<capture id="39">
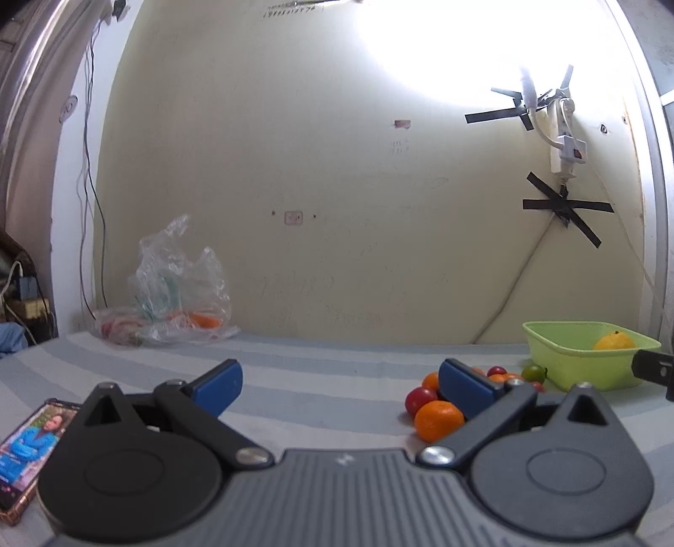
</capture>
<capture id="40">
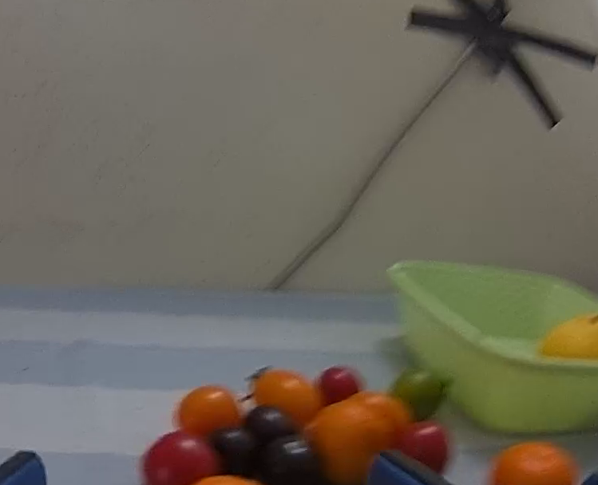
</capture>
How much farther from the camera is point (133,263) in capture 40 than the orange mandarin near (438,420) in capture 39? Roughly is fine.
271 millimetres
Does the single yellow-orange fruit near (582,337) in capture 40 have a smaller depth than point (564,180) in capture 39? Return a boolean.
true
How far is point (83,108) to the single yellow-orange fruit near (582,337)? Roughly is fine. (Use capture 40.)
394 millimetres
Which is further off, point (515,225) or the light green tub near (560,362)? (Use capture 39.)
point (515,225)
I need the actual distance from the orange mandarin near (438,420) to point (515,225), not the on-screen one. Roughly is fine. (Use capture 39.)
432 millimetres
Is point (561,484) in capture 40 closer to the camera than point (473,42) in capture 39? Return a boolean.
true
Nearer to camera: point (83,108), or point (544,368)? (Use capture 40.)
point (544,368)
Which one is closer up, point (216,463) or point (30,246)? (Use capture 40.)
point (216,463)
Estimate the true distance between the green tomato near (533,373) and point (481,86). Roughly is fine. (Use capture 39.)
528 millimetres
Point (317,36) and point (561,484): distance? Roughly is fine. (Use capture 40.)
390 millimetres
